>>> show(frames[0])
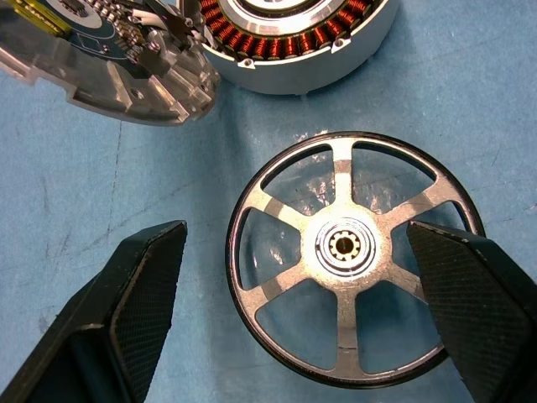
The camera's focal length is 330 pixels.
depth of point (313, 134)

0.143m

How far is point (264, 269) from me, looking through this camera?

0.138m

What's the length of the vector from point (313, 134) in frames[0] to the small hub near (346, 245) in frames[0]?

0.055m

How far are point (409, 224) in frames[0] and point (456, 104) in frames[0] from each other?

0.061m

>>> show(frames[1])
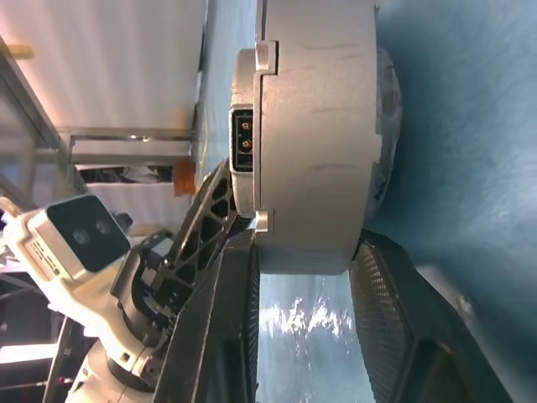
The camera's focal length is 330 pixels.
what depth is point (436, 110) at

0.090m

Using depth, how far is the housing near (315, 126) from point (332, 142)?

0.005m

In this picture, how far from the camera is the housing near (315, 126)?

0.071m

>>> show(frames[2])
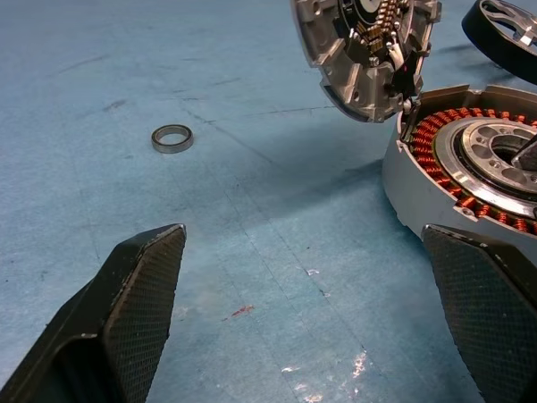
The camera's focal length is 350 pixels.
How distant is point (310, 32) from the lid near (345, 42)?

0.022m

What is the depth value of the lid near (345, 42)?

0.116m

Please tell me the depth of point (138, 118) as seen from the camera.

0.194m

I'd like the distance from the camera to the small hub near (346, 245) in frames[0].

0.110m

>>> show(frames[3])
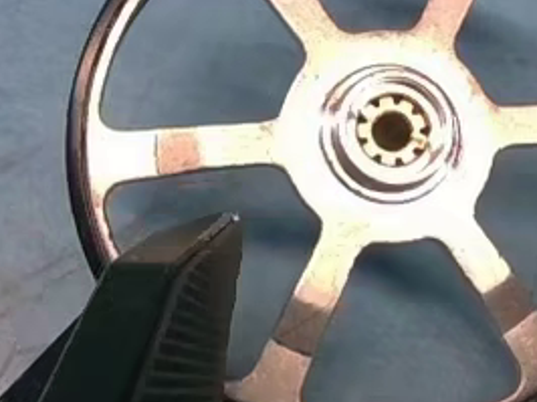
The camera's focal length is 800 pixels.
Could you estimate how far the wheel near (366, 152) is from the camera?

0.108m

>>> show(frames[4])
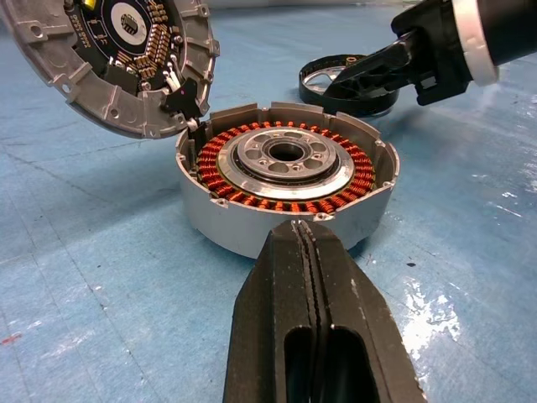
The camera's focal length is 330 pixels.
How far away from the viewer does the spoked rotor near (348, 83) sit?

0.230m

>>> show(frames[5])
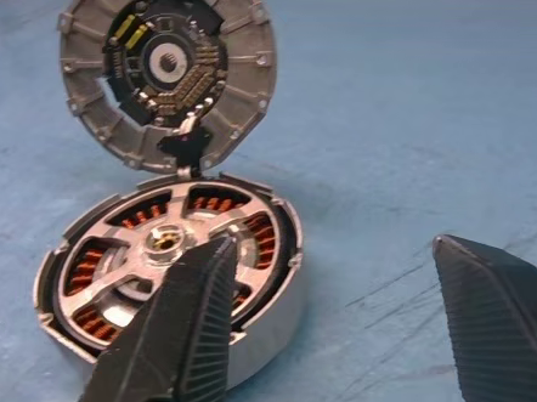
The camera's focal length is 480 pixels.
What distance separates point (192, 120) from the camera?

0.209m

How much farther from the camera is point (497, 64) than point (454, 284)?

0.248m

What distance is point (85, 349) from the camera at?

0.153m

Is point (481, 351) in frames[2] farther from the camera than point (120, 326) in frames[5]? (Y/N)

N

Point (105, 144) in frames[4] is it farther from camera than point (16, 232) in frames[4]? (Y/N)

Y

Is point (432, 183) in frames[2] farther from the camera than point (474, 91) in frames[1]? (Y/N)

Y

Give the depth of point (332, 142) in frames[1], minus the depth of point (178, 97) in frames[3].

-0.080m

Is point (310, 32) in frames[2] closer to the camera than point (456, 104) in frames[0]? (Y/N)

Y

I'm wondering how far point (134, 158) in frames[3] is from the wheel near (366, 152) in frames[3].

0.032m

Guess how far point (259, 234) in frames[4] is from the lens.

0.117m

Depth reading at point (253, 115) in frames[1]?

0.073m

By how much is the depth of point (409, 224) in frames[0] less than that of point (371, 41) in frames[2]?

0.026m

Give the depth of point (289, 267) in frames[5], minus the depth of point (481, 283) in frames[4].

0.035m

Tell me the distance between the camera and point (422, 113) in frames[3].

0.109m

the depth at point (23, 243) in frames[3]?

0.140m

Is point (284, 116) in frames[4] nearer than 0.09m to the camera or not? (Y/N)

N

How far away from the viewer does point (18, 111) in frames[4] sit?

0.230m

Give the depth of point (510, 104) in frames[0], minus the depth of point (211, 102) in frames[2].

-0.083m

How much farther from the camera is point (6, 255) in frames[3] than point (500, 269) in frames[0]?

0.072m

